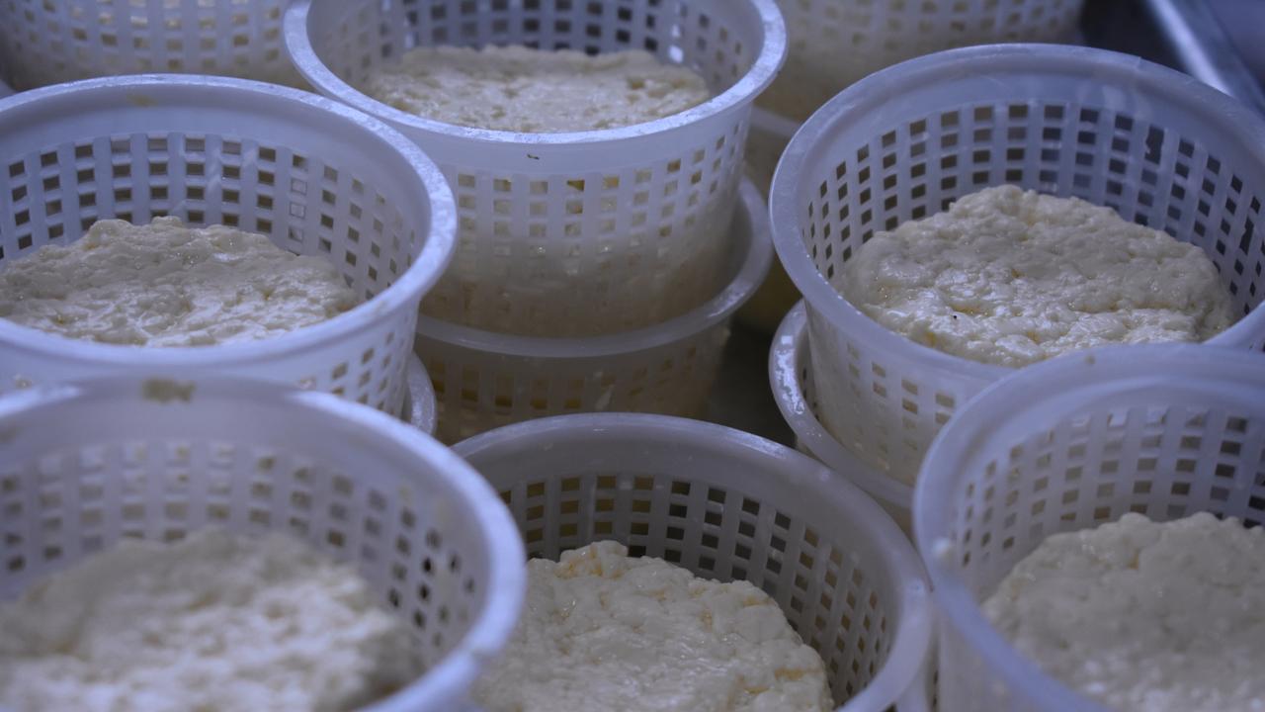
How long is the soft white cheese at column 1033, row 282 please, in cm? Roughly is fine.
11 cm.
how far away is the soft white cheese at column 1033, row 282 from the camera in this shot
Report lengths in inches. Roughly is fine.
23 in.
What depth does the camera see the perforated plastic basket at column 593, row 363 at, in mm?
618 mm.
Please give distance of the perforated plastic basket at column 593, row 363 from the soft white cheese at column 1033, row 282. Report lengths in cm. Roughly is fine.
13 cm.
